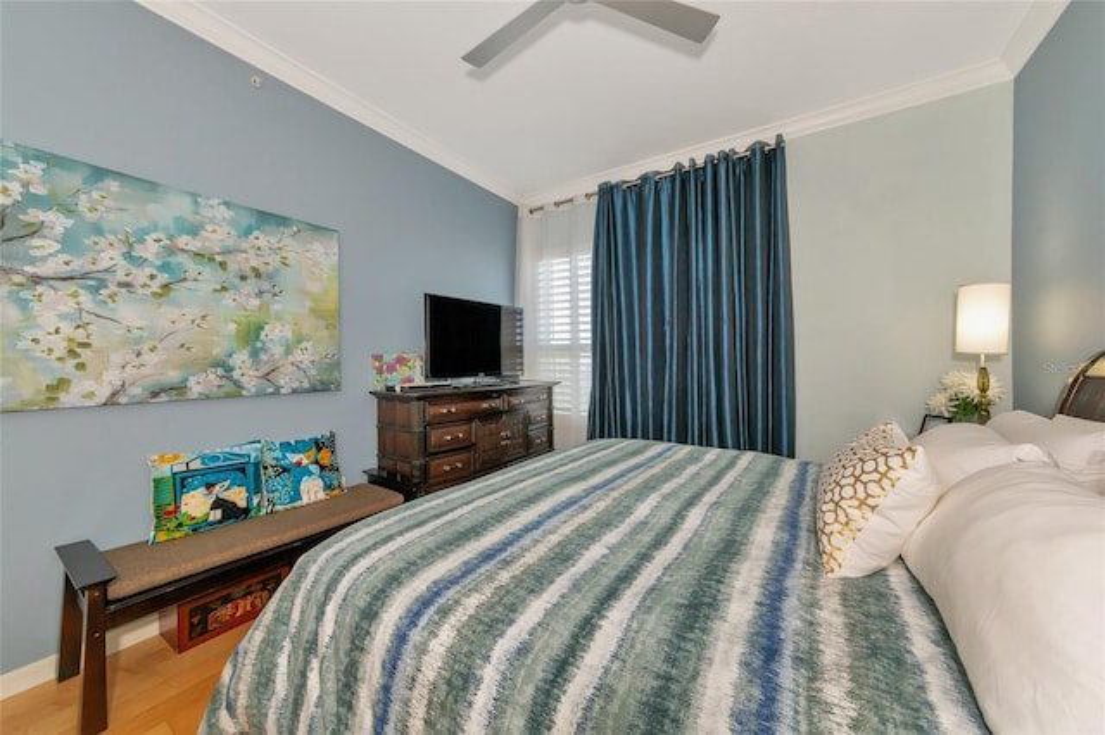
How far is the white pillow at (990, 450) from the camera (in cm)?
106.5
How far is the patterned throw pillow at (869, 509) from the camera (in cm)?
95.4
